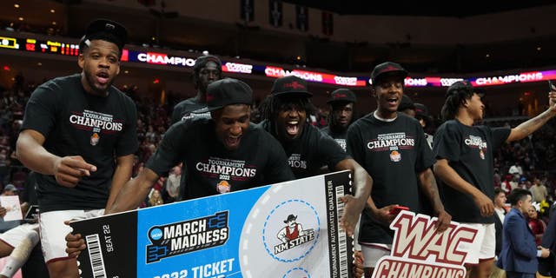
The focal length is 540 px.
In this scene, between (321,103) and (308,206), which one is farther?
(321,103)

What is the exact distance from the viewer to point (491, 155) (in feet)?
15.9

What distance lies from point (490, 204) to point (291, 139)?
66.6 inches

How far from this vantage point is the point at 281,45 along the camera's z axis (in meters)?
31.9

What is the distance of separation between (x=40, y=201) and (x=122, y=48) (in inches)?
40.7

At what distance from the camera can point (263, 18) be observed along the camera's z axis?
96.6ft

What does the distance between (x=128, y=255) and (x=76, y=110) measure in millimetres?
1235

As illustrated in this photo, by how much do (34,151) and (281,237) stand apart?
4.30ft

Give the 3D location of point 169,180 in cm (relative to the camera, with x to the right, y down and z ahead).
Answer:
(-201, 77, 1002)

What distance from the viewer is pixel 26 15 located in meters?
25.5

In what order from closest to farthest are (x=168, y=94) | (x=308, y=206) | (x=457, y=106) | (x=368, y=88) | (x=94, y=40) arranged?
1. (x=308, y=206)
2. (x=94, y=40)
3. (x=457, y=106)
4. (x=168, y=94)
5. (x=368, y=88)

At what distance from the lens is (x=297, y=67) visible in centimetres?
2995

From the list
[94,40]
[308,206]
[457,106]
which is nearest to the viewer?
[308,206]

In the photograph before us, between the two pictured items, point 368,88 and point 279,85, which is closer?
point 279,85

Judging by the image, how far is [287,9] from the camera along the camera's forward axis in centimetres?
3033

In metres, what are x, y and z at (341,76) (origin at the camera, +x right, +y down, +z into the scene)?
(3.75, -3.65, 31.64)

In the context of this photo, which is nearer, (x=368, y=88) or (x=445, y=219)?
(x=445, y=219)

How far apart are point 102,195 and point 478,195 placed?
275 cm

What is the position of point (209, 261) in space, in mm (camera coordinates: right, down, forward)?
(-304, 548, 2400)

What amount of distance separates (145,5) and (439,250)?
80.1 ft

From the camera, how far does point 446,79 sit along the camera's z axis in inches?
1287

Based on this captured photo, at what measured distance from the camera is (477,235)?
3.85m

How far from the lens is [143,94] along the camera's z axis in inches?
1089
